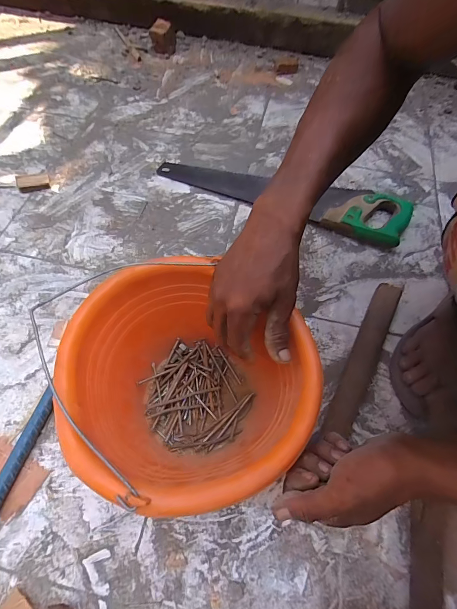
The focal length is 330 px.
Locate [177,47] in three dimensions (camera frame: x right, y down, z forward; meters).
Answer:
(-0.143, -0.722, 0.930)

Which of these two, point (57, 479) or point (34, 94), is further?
point (34, 94)

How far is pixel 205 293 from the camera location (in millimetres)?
411

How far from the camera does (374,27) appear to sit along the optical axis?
0.985 ft

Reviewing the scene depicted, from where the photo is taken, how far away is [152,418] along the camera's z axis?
43.2cm

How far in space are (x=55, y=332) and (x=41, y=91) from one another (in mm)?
691

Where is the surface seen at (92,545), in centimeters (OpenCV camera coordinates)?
(-15.7, 27.8, 38.2)

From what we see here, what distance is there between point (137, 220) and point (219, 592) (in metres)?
0.569

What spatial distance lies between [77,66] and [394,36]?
2.910 ft

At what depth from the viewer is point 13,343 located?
497mm

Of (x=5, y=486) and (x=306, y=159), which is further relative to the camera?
(x=5, y=486)

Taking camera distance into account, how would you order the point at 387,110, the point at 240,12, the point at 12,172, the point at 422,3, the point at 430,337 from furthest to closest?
the point at 240,12 > the point at 12,172 > the point at 430,337 > the point at 387,110 > the point at 422,3

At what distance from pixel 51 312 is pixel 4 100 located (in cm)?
60.8

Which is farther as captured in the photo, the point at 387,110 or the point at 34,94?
the point at 34,94

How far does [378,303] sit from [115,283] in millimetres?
402

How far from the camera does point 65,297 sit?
53.8 cm

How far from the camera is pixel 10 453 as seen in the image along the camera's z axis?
15.88 inches

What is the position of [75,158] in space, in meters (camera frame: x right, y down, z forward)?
(-0.327, -0.314, 0.708)

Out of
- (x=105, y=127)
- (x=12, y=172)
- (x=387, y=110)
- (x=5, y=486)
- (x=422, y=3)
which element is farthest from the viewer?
(x=105, y=127)

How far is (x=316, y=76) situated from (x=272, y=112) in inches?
8.82

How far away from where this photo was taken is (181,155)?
0.721m

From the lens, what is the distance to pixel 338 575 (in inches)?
14.82

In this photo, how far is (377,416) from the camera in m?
0.469
